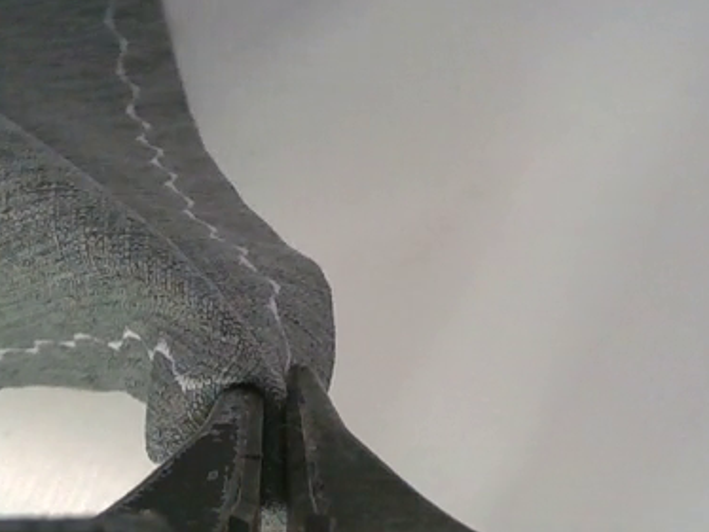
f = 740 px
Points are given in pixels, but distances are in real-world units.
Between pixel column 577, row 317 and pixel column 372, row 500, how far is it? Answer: 25.6 cm
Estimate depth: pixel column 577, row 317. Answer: 32.1 cm
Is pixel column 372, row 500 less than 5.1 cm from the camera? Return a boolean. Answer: false
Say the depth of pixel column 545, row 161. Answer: 30.8 cm
